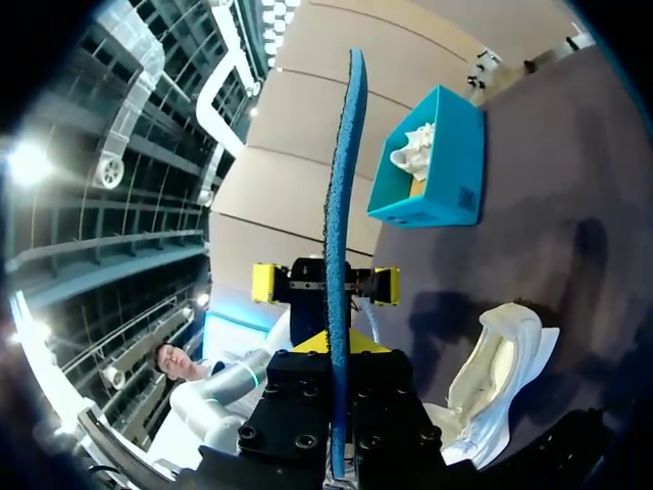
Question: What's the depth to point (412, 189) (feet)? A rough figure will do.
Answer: Roughly 2ft

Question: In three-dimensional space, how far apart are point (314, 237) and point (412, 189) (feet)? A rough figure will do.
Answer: Roughly 3ft

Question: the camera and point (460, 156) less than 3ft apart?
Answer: Yes

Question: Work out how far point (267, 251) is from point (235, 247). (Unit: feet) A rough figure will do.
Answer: Roughly 1ft

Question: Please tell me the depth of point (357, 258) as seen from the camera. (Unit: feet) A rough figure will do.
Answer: Roughly 6ft

